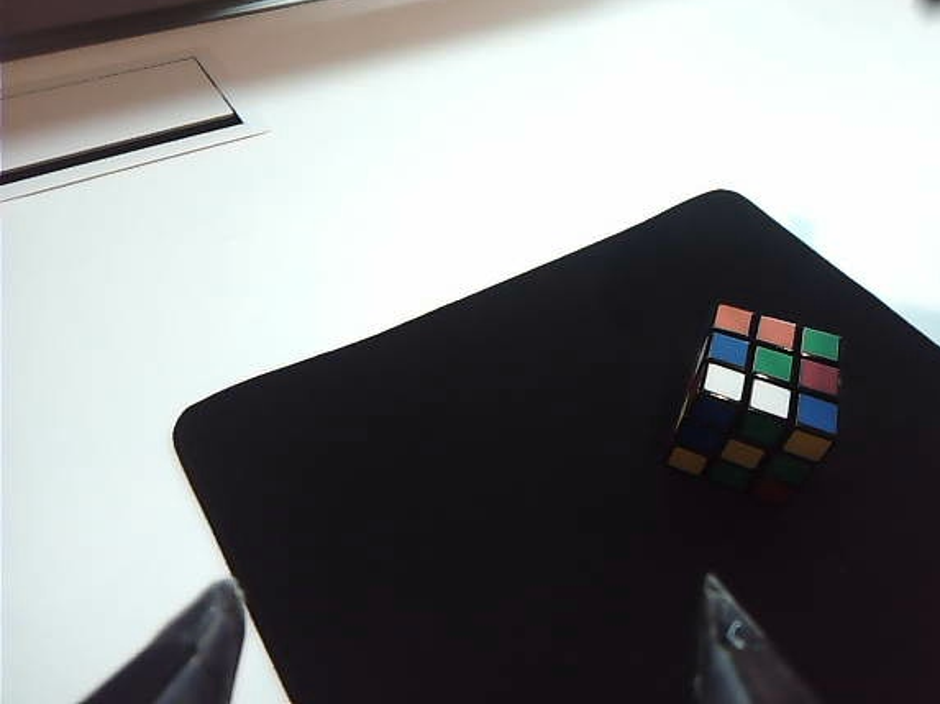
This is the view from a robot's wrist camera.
Input: How far is the cube at (x=757, y=429) in front of your fingers, counting only the direction they point?
Output: 18.1 centimetres.
Input: How far should you strafe to line up with the cube at (x=757, y=429)?
Output: Right by 9.7 centimetres.
